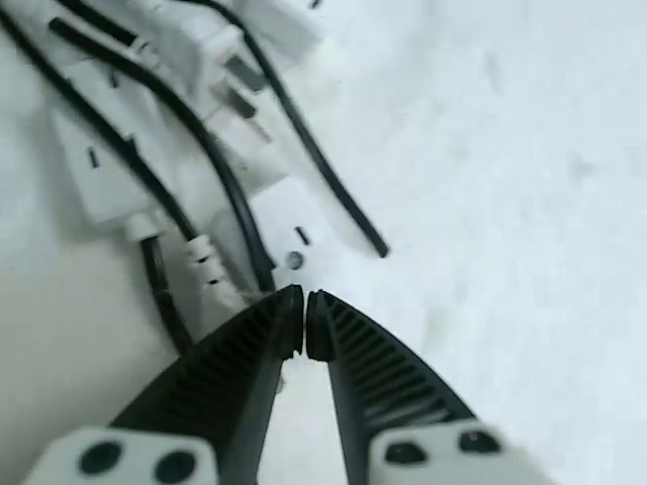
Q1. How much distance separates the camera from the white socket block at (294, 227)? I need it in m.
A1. Roughly 0.136 m

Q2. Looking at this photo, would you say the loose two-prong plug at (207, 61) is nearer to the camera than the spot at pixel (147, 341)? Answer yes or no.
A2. Yes

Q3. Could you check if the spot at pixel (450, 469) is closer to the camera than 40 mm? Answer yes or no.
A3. No

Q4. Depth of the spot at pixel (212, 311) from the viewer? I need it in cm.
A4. Roughly 13.5 cm

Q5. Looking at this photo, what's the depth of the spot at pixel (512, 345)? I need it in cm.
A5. Roughly 16.1 cm

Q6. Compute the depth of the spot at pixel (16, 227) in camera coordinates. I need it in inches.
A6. Roughly 5.8 in

